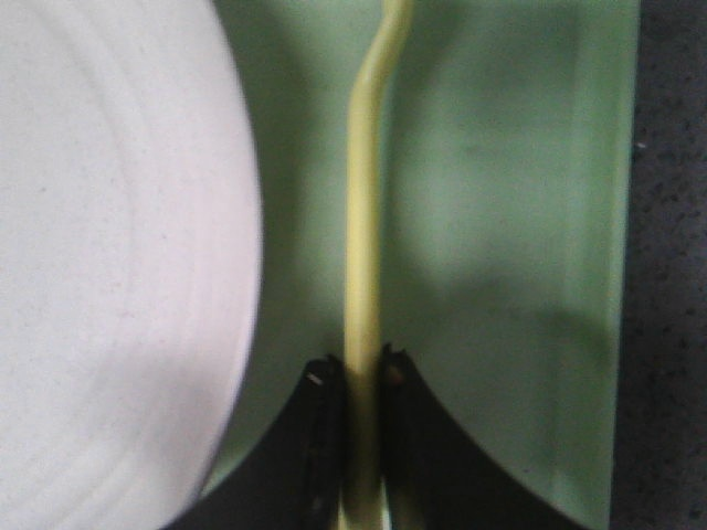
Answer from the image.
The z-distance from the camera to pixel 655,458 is 131 millimeters.
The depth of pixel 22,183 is 133 millimeters.
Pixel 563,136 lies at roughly 127 millimeters from the camera.
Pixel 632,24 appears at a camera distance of 124 millimeters.
